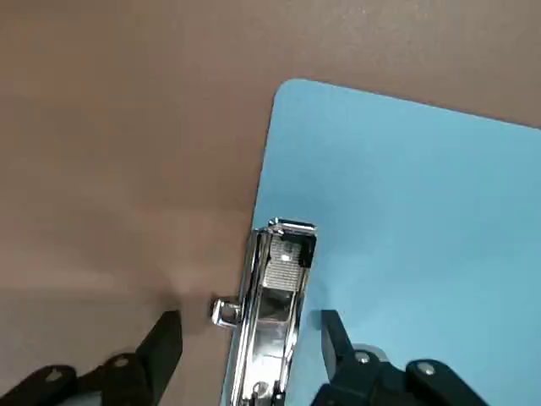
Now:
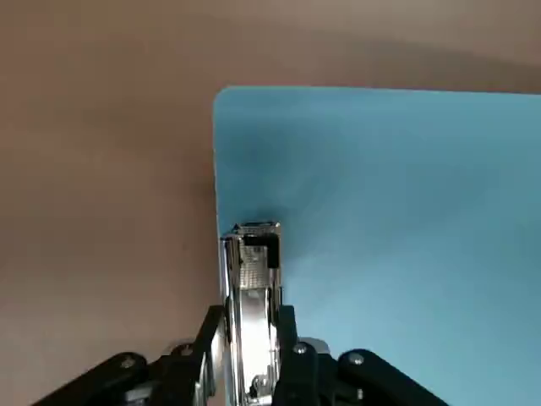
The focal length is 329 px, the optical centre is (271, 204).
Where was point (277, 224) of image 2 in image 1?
moved
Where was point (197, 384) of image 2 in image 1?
on the gripper
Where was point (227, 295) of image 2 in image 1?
moved
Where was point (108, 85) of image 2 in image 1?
out of view
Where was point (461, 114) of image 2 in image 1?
out of view
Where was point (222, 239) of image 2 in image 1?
moved
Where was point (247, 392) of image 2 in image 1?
moved
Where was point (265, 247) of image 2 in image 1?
moved
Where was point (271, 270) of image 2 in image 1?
moved
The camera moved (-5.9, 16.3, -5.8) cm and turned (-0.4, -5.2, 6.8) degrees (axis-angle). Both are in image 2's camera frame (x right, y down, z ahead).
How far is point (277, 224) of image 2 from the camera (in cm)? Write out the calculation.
Same point in image 1: it moved, so can't triangulate
Estimated depth ≈ 14.4 cm
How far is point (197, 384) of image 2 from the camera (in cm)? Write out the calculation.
Same point in image 1: it moves with the camera, so can't triangulate
Estimated depth ≈ 9.3 cm
